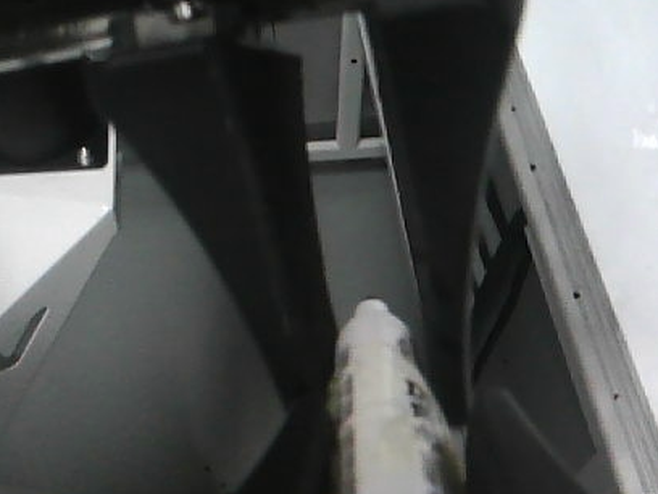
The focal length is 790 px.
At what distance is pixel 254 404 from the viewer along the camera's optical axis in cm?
121.0

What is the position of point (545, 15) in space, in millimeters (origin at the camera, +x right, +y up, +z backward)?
(100, 107, -358)

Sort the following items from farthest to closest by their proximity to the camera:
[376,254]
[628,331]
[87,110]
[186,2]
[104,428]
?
[376,254]
[104,428]
[87,110]
[628,331]
[186,2]

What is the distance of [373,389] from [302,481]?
24 millimetres

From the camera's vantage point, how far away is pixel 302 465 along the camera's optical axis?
0.295 ft

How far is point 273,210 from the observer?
128 millimetres

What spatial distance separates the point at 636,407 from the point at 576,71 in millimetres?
148

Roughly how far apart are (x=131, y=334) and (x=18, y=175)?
2.850 feet

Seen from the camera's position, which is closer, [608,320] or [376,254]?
[608,320]

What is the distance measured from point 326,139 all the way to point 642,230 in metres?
1.092

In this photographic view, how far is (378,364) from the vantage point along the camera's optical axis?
4.58 inches

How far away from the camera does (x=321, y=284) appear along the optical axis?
138 mm

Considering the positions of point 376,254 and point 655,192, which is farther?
point 376,254

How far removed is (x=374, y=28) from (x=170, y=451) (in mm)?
1121

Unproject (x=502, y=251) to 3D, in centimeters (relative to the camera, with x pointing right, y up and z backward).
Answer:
(11.1, -0.3, -49.7)

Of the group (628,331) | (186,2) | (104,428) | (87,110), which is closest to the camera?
(186,2)

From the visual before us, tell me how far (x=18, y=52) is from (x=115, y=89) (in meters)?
0.026

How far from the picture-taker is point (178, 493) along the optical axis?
1139 mm

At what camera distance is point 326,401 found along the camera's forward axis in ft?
0.360

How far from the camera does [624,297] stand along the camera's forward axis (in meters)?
0.282

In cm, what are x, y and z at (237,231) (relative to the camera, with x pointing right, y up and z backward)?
(-1.5, 0.2, -12.9)

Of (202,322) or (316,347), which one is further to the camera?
(202,322)

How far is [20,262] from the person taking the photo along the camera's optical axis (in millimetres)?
433
